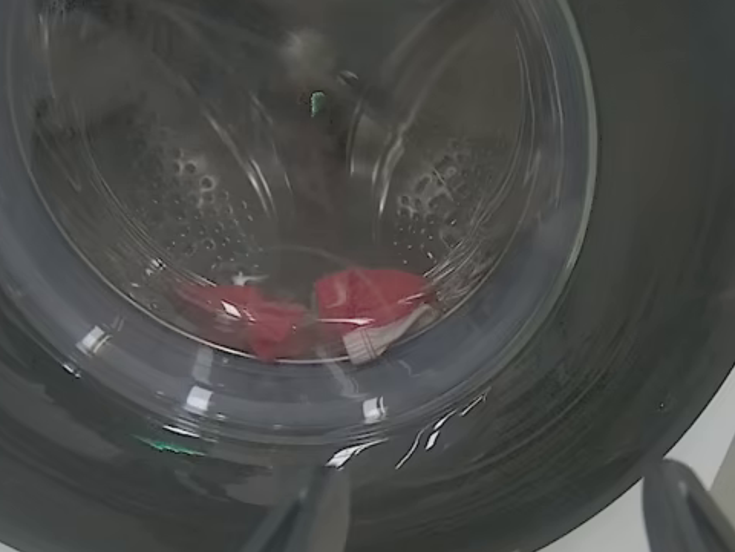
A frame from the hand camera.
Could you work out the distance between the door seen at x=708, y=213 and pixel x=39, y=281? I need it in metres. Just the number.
0.340
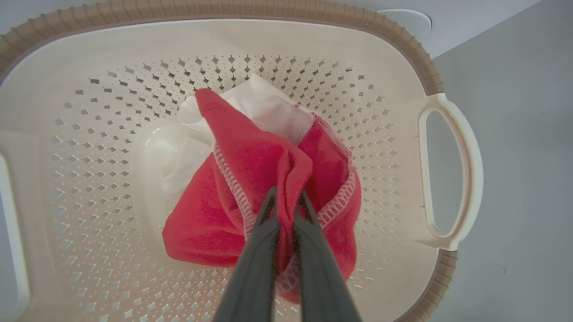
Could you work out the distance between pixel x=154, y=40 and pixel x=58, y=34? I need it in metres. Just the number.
0.058
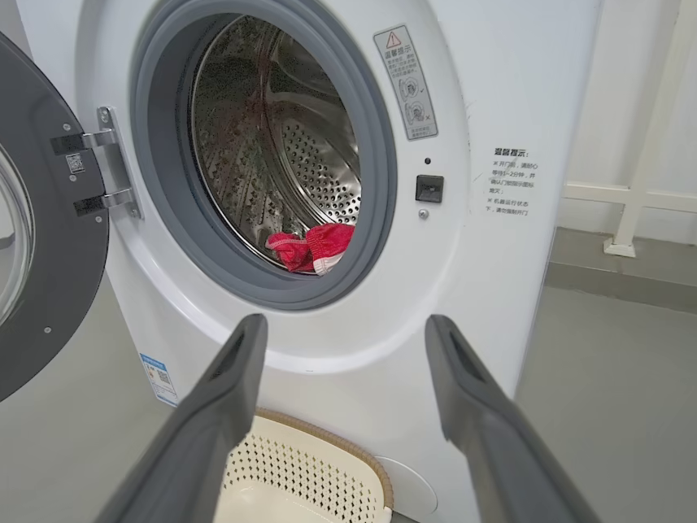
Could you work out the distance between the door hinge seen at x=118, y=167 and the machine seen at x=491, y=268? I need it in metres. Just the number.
0.464
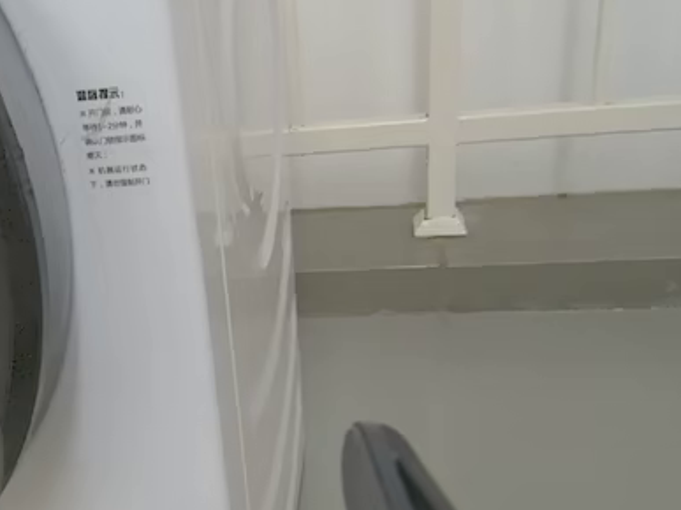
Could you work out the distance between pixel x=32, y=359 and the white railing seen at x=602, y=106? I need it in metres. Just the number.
1.134
